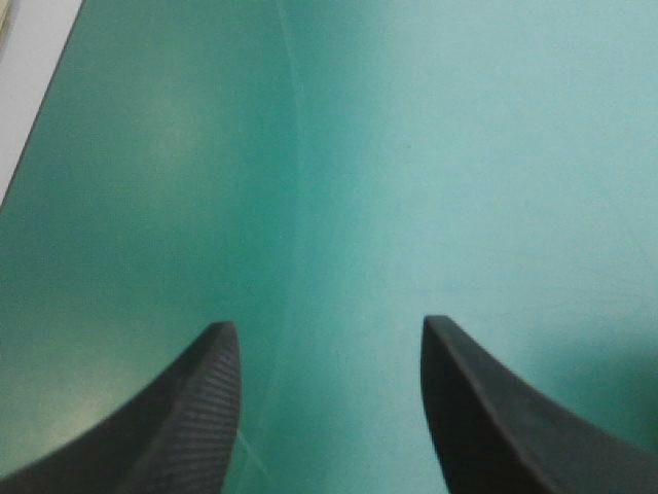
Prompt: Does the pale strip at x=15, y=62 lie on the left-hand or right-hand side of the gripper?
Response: left

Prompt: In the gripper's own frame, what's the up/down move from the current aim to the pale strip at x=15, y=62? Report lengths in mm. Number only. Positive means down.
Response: -48

